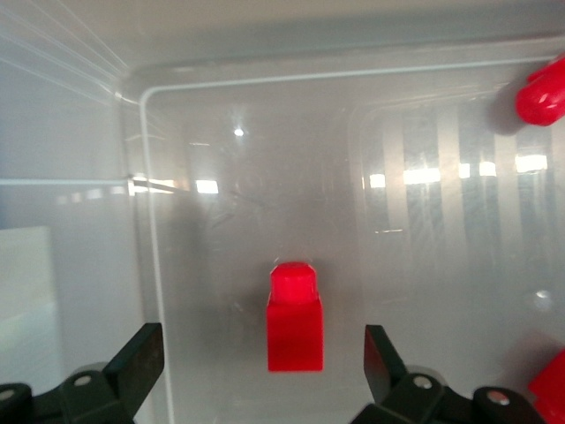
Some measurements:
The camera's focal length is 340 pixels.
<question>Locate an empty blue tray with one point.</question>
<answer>This image doesn't seem to have an empty blue tray in it.</answer>
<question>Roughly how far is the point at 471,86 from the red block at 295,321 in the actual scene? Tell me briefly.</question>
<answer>It comes to 17.9 cm.</answer>
